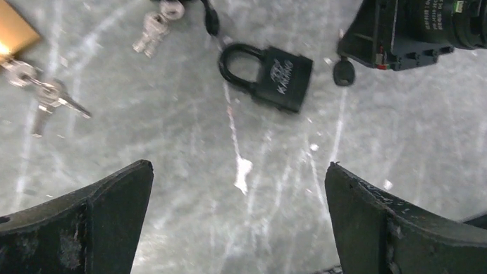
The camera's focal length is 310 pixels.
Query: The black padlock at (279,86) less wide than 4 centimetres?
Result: No.
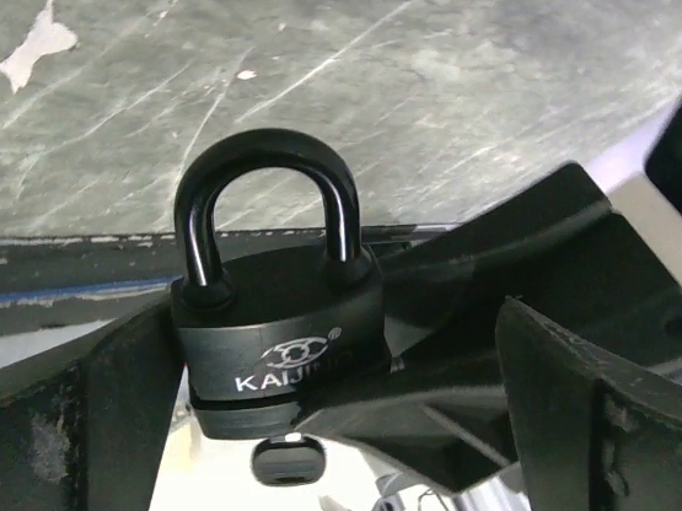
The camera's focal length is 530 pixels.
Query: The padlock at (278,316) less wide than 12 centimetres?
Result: Yes.
